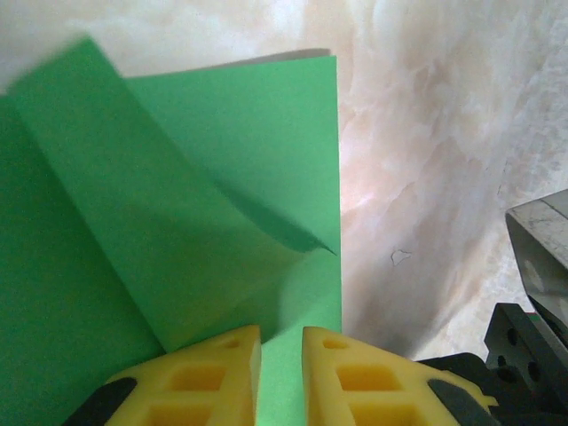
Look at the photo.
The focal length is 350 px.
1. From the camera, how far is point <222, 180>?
I'd estimate 3.0 inches.
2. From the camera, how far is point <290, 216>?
I'd estimate 3.6 inches.
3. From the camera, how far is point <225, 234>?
I'd estimate 3.3 inches.
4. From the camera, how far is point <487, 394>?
I'd estimate 4.6 inches.
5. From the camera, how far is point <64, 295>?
I'd estimate 2.4 inches.
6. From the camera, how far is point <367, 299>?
I'd estimate 5.2 inches.
